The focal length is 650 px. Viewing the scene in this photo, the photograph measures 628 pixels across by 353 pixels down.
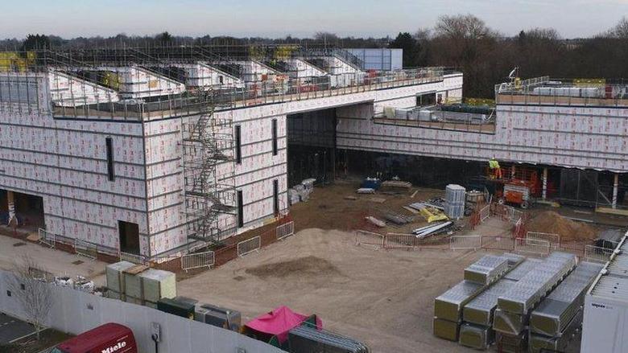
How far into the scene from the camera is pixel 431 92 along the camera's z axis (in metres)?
56.8

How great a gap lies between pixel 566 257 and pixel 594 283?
868 centimetres

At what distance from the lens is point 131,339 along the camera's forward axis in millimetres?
20266

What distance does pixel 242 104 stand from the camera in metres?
34.7

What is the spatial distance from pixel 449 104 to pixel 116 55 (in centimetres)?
2929

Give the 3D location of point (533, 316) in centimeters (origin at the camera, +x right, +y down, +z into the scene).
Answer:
(699, 446, 2066)

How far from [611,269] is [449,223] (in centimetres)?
1670

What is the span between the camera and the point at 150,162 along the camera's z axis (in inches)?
1171

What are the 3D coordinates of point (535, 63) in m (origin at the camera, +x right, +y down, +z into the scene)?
(26.97, -13.85, 79.12)

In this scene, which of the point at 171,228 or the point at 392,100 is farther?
the point at 392,100

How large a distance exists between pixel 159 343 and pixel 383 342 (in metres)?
7.44

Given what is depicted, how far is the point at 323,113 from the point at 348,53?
21.2 meters

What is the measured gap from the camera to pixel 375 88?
47406 millimetres

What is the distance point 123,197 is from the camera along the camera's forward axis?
3061 centimetres

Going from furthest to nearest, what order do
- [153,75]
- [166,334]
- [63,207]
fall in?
[153,75], [63,207], [166,334]

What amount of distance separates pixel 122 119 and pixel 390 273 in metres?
14.1

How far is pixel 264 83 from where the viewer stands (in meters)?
37.0

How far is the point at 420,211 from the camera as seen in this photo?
38562 mm

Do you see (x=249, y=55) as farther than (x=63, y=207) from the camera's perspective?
Yes

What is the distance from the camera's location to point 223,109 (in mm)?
33156

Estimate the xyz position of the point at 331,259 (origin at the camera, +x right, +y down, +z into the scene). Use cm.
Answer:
(82, 395, 3091)

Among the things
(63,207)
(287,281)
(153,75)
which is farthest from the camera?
(153,75)

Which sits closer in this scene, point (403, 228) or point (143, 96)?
point (403, 228)
